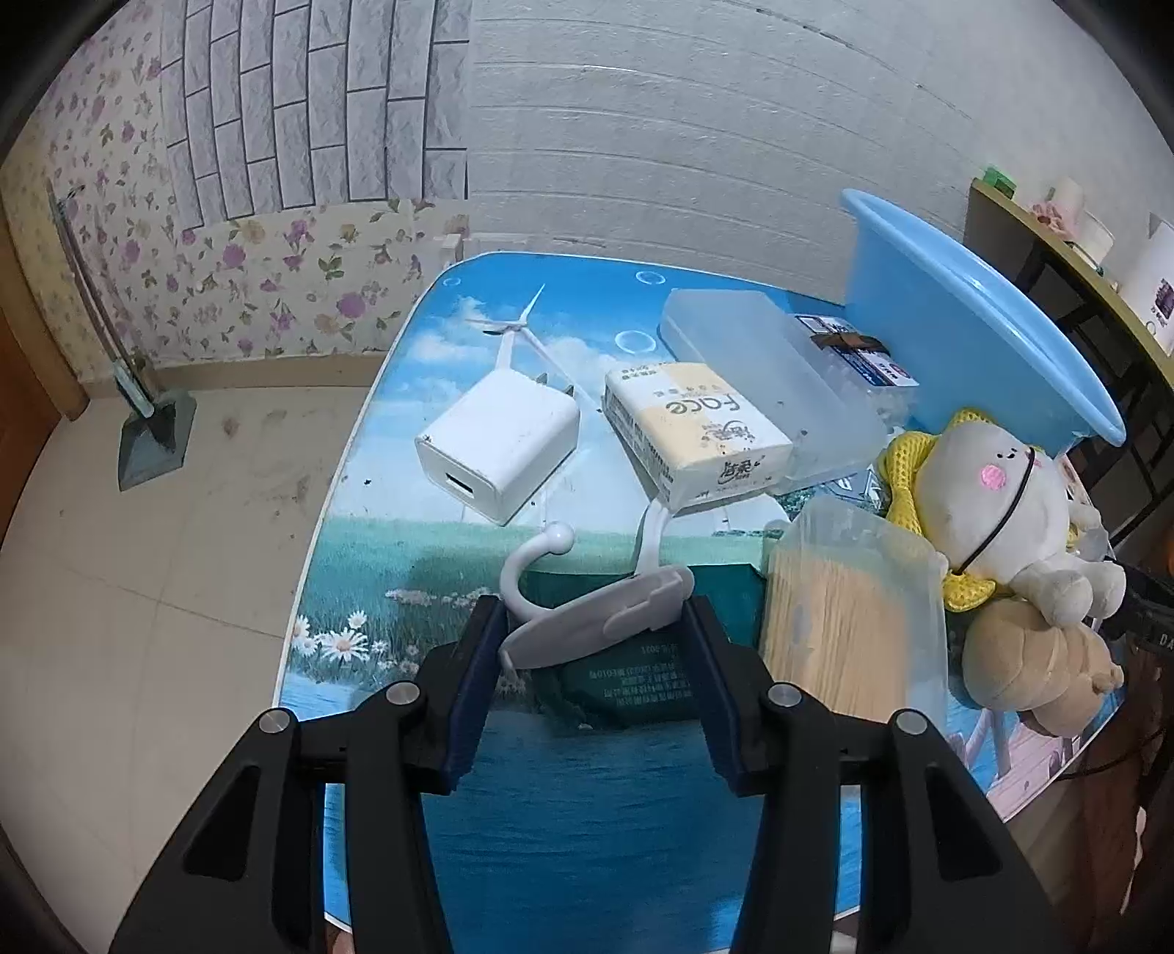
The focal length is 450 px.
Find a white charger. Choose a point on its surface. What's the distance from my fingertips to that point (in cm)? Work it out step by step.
Where the fingertips would meet: at (588, 608), depth ~ 13.1 cm
White charger: at (511, 428), depth ~ 14.3 cm
Forward = object depth - fingertip depth = 14.3 - 13.1 = 1.2 cm
Right of the fingertips ~ -2.5 cm
Down from the fingertips ~ -5.5 cm
Straight-line distance = sqrt(forward**2 + right**2 + down**2) = sqrt(1.2**2 + (-2.5)**2 + (-5.5)**2) = 6.2 cm
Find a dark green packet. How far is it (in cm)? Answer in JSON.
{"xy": [633, 684], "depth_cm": 11.3}
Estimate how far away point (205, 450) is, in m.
0.78
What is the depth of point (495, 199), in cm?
60.5
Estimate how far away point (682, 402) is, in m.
0.15
